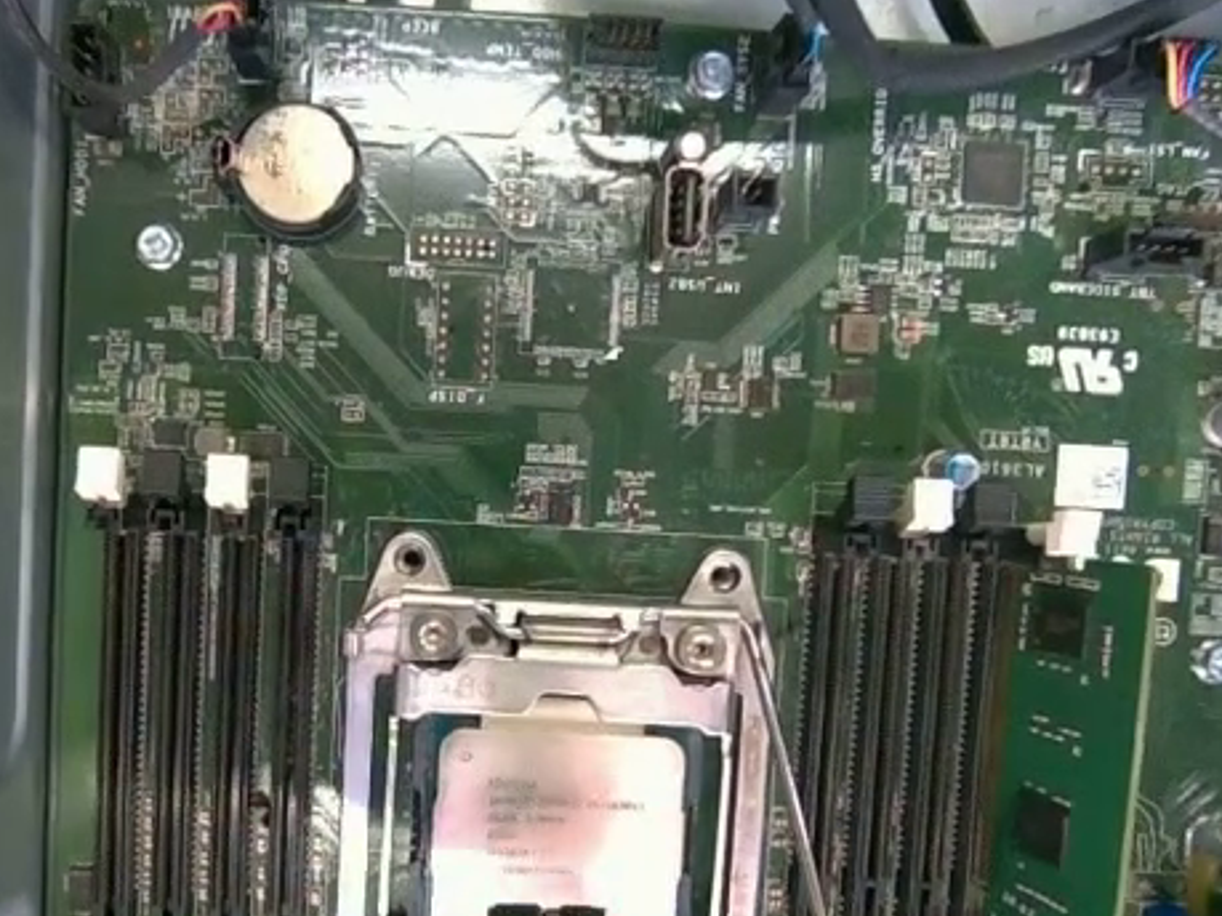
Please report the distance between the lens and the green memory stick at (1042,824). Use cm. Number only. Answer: 17.3
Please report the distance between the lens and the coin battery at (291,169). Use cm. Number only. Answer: 17.7
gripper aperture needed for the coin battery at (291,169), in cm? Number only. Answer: 2.2
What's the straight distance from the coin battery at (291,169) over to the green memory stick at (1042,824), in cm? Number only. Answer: 16.6
